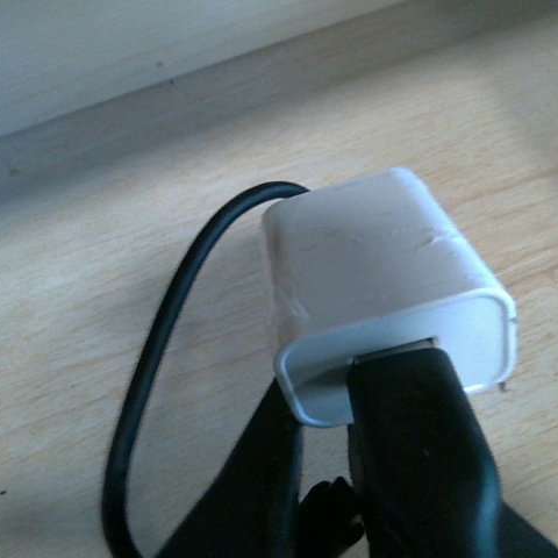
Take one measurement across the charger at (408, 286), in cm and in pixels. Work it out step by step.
Real size ≈ 3.6 cm
Edges: (275, 318), (488, 268)
Size in the image = √((488 - 275)² + (318 - 268)²) = 219 px
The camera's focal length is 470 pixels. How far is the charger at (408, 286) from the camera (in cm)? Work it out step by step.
Distance = focal length · real size / size in the image = 470 · 3.6 / 219 = 7.7 cm
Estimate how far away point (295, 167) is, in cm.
20.1
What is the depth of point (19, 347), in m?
0.170
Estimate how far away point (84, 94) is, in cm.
19.9
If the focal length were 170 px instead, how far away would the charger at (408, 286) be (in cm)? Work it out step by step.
Distance = focal length · real size / size in the image = 170 · 3.6 / 219 = 2.8 cm
